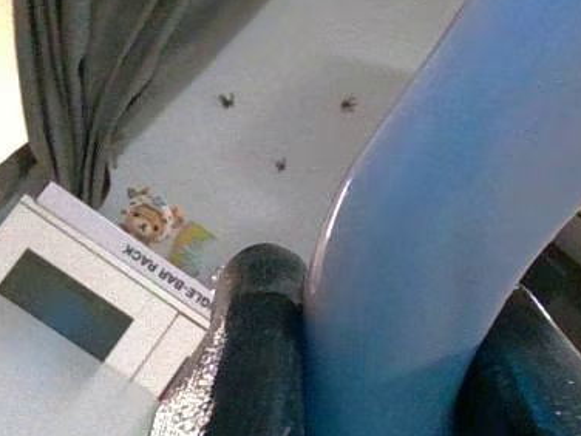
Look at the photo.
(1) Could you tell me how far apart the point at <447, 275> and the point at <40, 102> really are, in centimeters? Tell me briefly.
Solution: Looks like 128.8 cm.
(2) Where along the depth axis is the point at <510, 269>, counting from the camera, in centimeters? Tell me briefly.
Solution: Depth: 6.4 cm.
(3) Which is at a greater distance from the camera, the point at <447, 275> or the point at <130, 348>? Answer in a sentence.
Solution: It would be the point at <130, 348>.
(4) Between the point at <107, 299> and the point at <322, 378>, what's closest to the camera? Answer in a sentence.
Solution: The point at <322, 378> is nearer the lens.
